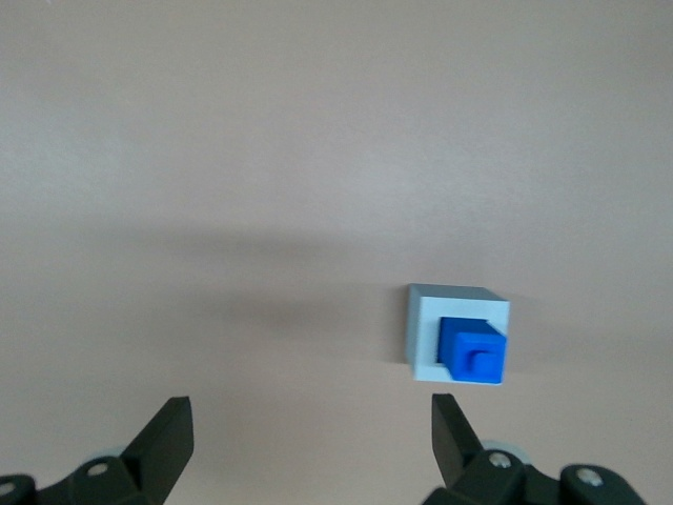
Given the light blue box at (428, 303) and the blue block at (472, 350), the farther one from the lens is the light blue box.
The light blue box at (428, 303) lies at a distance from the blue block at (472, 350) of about 72 millimeters.
